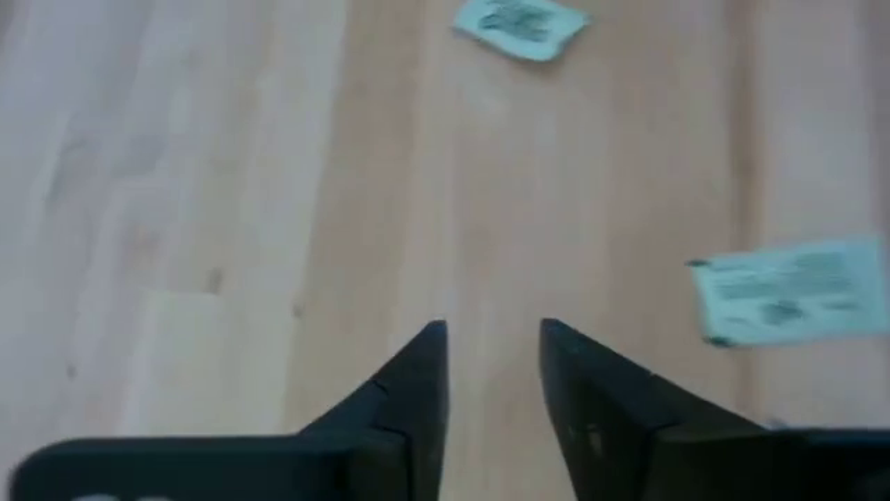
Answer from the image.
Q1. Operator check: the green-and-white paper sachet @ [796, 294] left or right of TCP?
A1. right

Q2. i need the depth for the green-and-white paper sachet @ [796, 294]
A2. 167 mm

